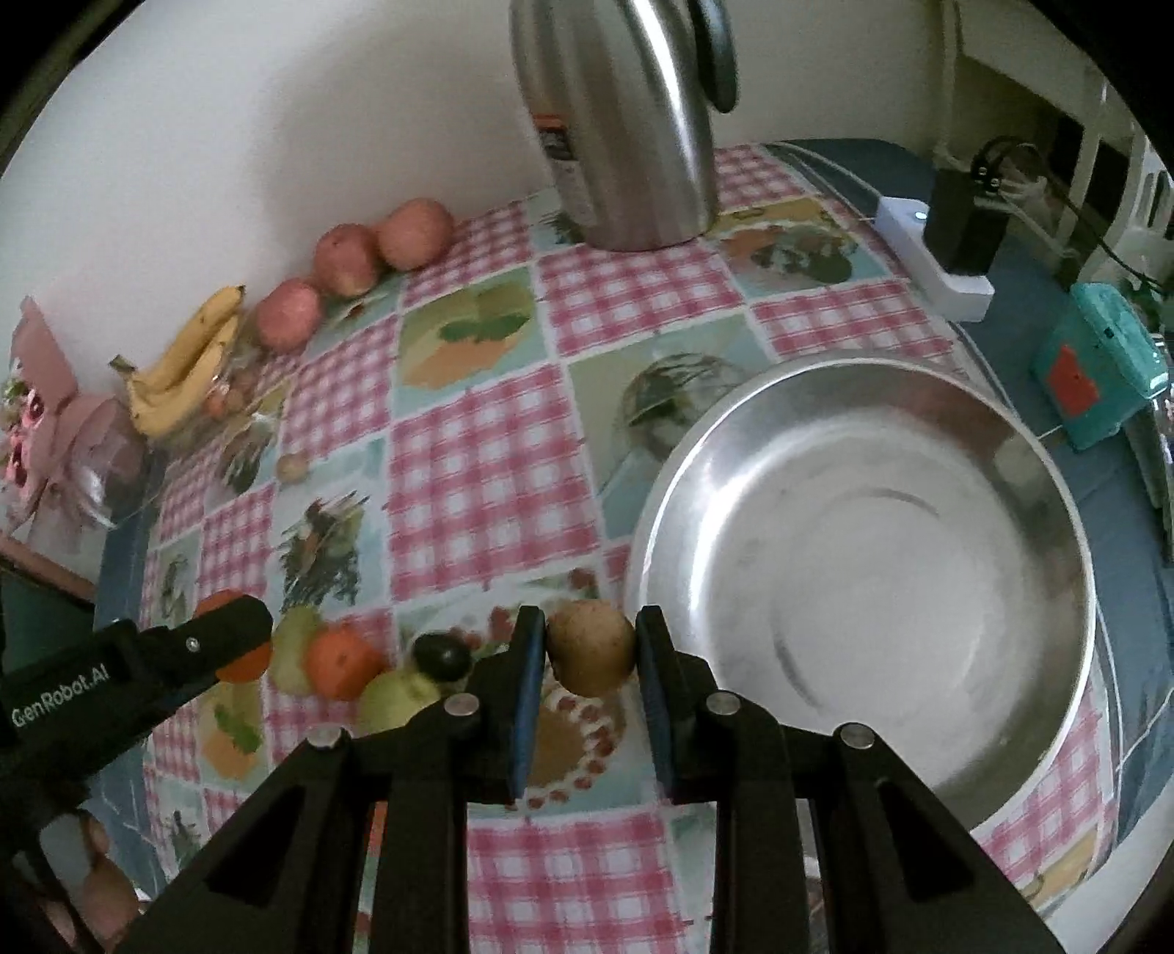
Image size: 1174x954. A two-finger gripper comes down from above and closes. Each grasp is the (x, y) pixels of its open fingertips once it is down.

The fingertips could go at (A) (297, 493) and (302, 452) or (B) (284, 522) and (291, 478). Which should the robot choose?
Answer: A

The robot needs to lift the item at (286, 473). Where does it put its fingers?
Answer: [[277, 487], [318, 460]]

